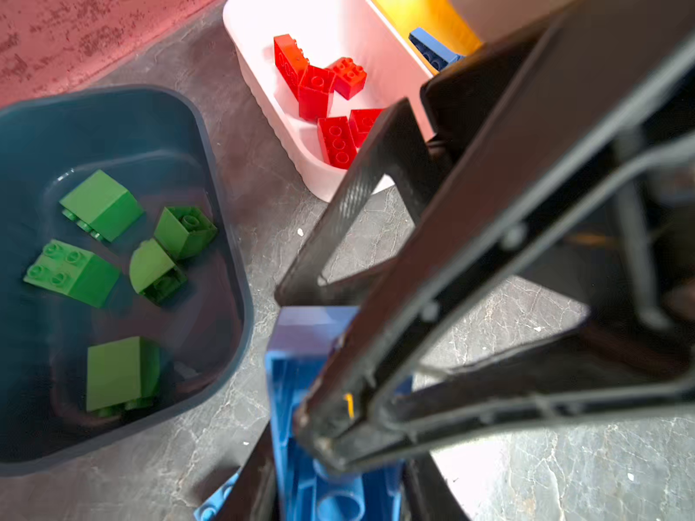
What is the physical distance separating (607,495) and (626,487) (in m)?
0.02

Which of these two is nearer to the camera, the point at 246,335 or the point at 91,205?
the point at 246,335

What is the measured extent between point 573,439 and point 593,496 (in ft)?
0.12

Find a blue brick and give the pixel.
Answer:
(299, 343)

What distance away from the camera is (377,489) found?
0.06 metres

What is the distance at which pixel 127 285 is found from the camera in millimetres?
238

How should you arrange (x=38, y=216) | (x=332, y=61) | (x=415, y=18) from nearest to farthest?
(x=38, y=216) < (x=332, y=61) < (x=415, y=18)

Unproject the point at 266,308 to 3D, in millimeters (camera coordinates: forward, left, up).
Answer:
(254, 71, -39)

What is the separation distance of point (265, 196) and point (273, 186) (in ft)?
0.05

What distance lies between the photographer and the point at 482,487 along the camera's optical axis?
0.766ft

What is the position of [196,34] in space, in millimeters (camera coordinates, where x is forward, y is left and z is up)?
(359, 190, 266)

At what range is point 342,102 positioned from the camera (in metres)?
0.35

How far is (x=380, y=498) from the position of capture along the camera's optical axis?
0.06 meters

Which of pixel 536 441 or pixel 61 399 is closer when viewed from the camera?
pixel 61 399

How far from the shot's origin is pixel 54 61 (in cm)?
29.6

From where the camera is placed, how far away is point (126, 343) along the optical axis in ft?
0.64

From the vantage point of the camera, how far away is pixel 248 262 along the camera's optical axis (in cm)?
26.7

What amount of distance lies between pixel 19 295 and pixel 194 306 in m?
0.12
